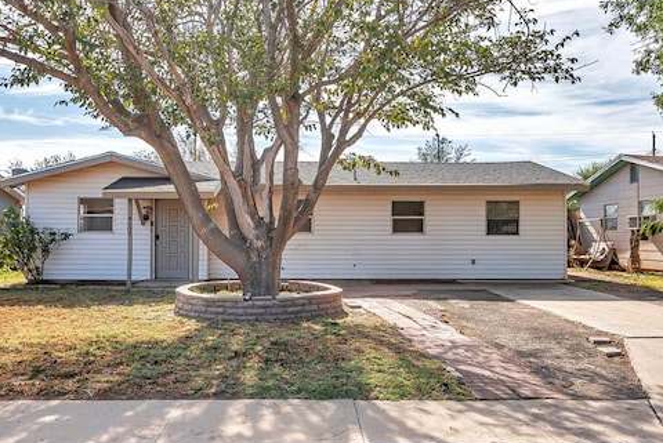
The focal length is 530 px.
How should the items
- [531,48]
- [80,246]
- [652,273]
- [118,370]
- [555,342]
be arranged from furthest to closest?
1. [652,273]
2. [80,246]
3. [531,48]
4. [555,342]
5. [118,370]

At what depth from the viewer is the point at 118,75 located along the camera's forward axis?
793 centimetres

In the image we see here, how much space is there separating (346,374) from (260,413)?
1240mm

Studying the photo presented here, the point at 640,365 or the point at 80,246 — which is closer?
the point at 640,365

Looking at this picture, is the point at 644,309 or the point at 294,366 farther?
the point at 644,309

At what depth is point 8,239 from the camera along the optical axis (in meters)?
13.1

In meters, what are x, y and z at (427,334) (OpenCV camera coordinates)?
(1.27, 1.51, 7.08)

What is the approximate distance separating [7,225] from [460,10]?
11932mm

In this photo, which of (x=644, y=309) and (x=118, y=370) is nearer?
(x=118, y=370)

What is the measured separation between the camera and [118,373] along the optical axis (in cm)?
513

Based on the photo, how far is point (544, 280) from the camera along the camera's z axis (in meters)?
14.8

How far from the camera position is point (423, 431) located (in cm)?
376

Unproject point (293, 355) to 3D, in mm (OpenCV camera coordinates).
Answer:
(-423, 1484, 5829)

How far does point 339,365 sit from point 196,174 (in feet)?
34.5

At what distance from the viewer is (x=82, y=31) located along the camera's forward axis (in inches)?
293

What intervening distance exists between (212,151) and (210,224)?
4.46ft

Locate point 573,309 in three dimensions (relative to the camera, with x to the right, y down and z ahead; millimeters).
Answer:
(4264, 1563, 9518)

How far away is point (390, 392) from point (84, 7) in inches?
267

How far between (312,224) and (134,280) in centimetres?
506

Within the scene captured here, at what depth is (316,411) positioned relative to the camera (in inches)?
163

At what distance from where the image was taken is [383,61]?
6780 mm

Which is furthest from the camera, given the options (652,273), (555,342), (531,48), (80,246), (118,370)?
(652,273)

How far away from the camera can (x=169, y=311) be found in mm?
8870
